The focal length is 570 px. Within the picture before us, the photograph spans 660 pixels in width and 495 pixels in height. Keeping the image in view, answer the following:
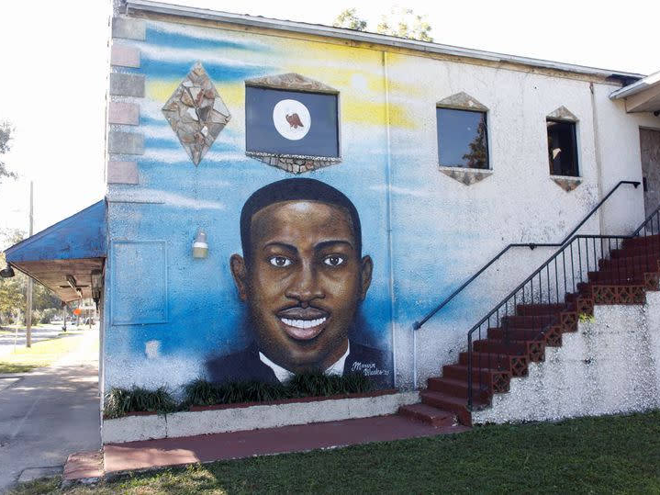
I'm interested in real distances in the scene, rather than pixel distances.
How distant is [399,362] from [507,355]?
169cm

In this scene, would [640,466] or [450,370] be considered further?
[450,370]

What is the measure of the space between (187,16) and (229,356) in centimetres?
486

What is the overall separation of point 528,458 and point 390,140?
514 centimetres

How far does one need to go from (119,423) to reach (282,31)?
5997mm

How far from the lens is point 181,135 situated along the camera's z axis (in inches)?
316

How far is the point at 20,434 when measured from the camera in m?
8.59

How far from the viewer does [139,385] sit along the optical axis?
7499 mm

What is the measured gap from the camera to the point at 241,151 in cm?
833

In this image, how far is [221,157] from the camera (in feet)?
27.0

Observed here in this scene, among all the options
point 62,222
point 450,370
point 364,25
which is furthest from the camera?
point 364,25

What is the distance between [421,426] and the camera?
751 cm

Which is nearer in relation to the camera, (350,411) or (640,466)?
(640,466)

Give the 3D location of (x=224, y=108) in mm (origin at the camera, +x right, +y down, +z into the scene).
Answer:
(-1535, -2016, 8298)

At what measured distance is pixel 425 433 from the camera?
7173 millimetres

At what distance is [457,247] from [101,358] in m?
5.84

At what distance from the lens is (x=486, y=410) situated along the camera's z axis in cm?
735

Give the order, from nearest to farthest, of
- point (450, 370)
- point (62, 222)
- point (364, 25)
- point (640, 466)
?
1. point (640, 466)
2. point (62, 222)
3. point (450, 370)
4. point (364, 25)

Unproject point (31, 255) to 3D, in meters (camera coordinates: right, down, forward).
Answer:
(-3.71, 0.10, 7.11)

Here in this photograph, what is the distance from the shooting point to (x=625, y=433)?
6.91m

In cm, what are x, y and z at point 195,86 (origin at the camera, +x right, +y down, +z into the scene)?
(-193, -230, 818)

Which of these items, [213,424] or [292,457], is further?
[213,424]

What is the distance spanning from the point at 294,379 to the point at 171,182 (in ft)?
10.8
